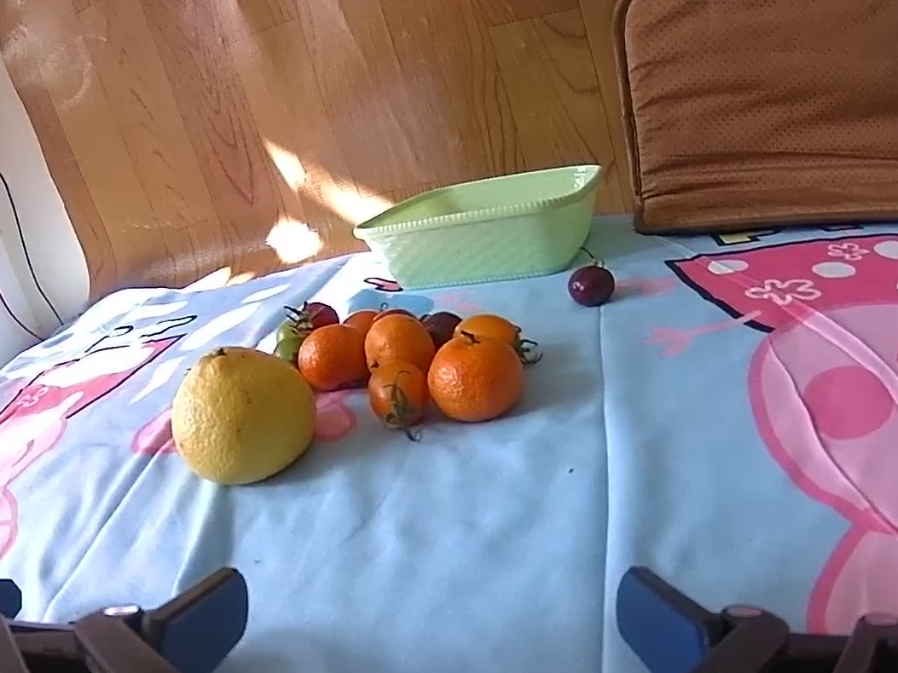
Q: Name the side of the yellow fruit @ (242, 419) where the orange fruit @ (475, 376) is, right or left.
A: right
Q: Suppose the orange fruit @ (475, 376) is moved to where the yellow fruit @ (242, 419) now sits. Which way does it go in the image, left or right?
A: left
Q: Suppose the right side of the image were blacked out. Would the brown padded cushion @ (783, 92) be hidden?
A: yes
